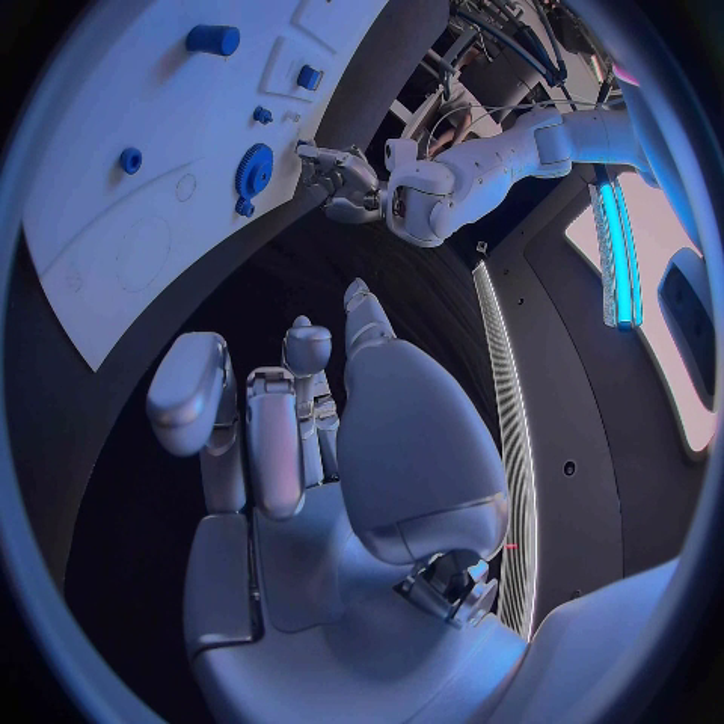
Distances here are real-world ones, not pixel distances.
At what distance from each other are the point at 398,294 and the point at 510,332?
132.2cm

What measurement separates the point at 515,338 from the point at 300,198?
202.1 cm

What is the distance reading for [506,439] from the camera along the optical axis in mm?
1270

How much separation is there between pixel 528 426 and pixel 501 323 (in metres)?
1.003

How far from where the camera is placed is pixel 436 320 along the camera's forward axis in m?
1.418

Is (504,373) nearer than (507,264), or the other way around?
(504,373)

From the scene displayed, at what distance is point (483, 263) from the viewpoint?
2.541m

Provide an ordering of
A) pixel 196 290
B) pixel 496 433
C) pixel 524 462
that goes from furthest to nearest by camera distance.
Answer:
1. pixel 496 433
2. pixel 524 462
3. pixel 196 290

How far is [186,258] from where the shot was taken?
17.9cm

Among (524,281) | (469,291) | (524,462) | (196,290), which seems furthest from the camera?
(469,291)

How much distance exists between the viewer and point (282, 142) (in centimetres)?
21.0

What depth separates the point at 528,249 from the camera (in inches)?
69.25

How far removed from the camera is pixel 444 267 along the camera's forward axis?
6.541 ft

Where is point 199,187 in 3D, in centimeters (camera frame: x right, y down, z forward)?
(-15.7, -13.9, 13.9)

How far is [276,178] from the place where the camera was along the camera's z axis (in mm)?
259

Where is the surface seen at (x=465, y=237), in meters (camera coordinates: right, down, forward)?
(1.590, -1.453, 2.530)

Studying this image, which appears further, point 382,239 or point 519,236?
point 519,236

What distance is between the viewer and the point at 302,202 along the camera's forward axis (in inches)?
16.64

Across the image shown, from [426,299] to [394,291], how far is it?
35.8 centimetres

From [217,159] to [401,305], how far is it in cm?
117.6

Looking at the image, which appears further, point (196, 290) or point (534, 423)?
point (534, 423)

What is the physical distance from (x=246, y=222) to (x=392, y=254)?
1.328m

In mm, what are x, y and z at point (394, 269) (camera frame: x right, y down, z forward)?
(262, -512, 1346)
